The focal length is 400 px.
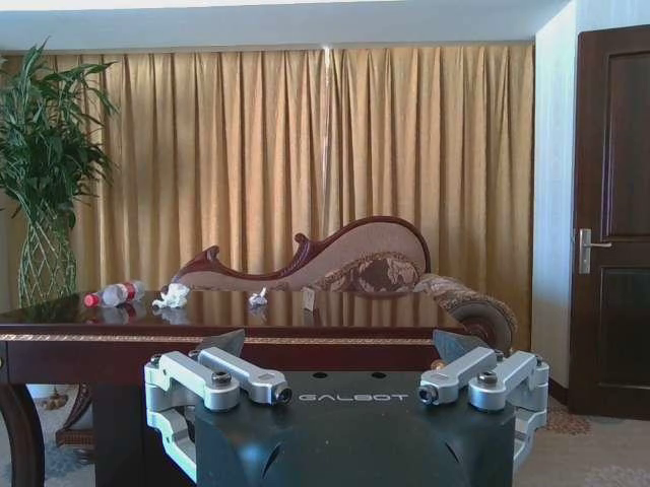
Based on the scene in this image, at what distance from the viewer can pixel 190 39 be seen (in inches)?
104.66

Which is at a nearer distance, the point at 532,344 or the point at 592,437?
the point at 592,437

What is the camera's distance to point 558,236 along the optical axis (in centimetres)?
230.8

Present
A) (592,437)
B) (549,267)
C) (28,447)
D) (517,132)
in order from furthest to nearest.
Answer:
(517,132) > (549,267) > (592,437) > (28,447)

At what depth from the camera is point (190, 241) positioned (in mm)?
3123

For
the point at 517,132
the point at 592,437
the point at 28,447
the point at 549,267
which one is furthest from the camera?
the point at 517,132

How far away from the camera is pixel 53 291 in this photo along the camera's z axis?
97.47 inches

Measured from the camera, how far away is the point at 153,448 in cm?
136.8

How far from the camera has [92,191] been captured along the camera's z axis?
309.1 centimetres

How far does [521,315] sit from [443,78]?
1.891 metres

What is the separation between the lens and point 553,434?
1.902m

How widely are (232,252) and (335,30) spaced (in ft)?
5.700

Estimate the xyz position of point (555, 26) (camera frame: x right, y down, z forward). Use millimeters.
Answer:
(1401, -1312, 2347)

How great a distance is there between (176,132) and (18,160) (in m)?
1.082

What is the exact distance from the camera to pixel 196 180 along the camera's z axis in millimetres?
3092

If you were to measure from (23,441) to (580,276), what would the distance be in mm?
2430

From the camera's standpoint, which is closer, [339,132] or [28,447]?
[28,447]

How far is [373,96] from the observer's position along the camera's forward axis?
3032 millimetres

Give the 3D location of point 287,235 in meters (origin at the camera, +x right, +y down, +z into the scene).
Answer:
(-0.249, -0.081, 3.086)

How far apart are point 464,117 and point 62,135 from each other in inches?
108.20

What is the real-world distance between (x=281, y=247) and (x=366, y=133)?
42.84 inches

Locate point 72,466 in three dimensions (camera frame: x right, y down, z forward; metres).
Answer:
(-1.071, 0.954, 1.704)

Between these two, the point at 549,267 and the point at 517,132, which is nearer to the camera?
the point at 549,267
